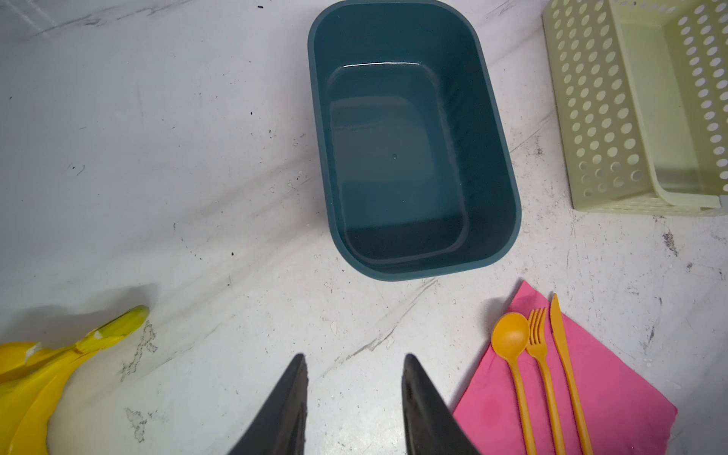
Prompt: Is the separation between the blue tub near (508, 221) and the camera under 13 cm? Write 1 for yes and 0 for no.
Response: 0

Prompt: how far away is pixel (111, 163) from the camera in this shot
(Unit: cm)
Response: 25.1 cm

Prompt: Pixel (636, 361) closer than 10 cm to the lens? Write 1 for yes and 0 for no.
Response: 0

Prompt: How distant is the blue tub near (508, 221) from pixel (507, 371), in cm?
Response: 14.3 cm

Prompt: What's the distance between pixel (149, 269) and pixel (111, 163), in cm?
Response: 10.7 cm

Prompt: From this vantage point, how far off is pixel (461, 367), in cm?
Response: 25.1 cm

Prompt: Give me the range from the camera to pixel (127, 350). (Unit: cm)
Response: 22.3 cm

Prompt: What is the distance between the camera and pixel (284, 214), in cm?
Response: 26.0 cm

